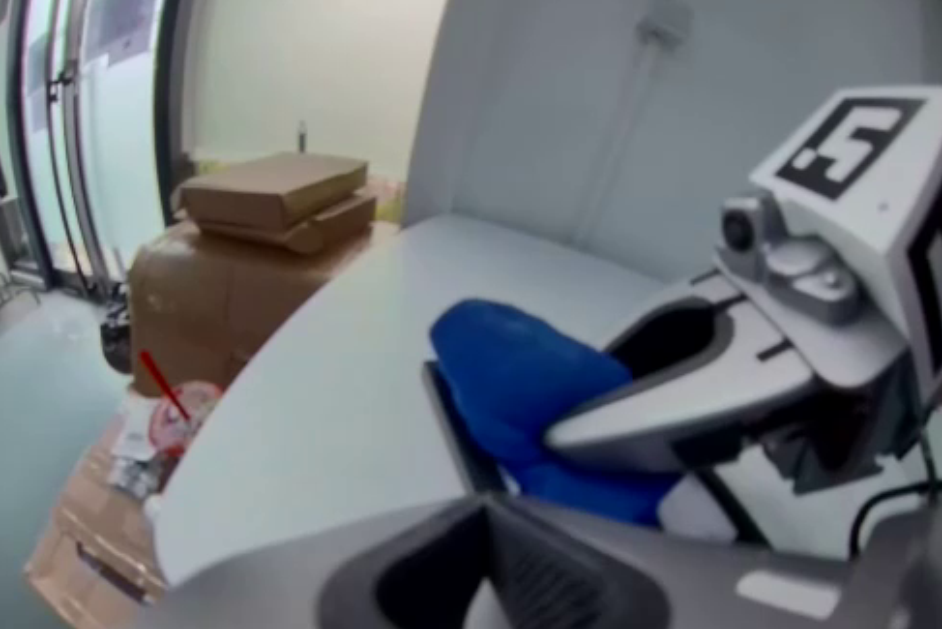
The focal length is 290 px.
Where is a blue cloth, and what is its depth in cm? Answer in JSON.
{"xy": [513, 374], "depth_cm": 11.5}
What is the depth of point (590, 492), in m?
0.11
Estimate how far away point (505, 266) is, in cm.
36.1
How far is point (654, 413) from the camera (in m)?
0.09
